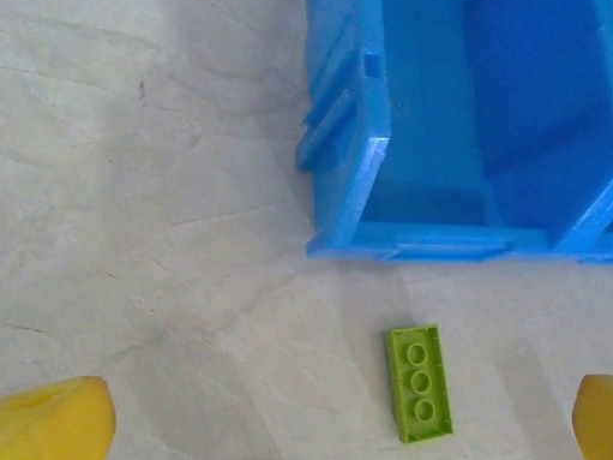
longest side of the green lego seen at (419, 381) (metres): 0.063
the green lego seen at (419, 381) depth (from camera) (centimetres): 27.9
